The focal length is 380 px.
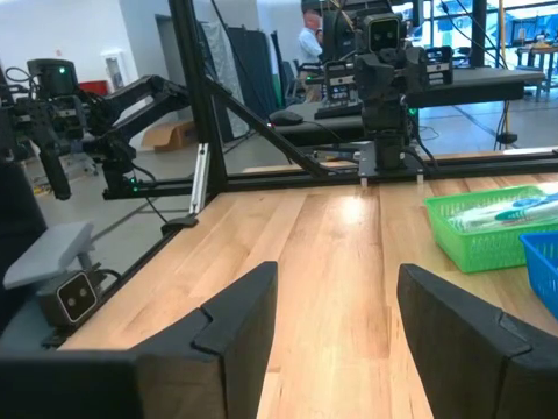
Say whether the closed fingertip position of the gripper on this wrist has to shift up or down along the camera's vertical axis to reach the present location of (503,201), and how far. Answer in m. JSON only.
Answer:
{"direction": "up", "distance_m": 0.029}

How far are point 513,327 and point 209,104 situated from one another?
2.447 ft

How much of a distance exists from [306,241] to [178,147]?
5.342 meters

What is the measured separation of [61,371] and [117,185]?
88.6 centimetres

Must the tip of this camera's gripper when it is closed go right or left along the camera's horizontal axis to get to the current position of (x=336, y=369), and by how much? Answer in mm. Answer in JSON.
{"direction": "right", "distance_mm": 29}

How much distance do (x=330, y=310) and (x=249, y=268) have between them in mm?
143

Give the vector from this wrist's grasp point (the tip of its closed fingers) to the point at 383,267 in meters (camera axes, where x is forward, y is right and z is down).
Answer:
(0.338, 0.107, 0.050)

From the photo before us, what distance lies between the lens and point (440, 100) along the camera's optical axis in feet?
3.240

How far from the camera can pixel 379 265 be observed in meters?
0.449

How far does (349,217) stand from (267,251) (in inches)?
6.07

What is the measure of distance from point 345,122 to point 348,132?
0.094 ft

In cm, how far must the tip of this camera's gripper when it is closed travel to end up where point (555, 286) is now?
29.5

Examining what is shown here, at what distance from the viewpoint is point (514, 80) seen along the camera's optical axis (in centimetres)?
96.6

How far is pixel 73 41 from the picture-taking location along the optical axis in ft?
16.506

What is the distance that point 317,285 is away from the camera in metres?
0.430

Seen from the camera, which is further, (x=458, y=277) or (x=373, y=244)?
(x=373, y=244)

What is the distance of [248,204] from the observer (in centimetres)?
72.5

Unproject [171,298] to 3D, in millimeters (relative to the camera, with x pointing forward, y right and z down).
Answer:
(455, -126, 105)

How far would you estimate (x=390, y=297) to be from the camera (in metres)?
0.390

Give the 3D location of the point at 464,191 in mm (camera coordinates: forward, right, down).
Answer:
(630, 324, -31)

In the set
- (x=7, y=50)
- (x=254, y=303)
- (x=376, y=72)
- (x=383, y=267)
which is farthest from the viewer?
(x=7, y=50)

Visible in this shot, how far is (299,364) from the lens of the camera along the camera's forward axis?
32.2cm

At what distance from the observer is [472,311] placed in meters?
0.071

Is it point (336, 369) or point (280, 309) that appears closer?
point (336, 369)

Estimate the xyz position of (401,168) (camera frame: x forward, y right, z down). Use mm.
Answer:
(722, 242, -81)

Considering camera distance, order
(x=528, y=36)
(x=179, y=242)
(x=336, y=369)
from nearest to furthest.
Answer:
(x=336, y=369) < (x=179, y=242) < (x=528, y=36)

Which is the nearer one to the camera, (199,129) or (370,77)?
(370,77)
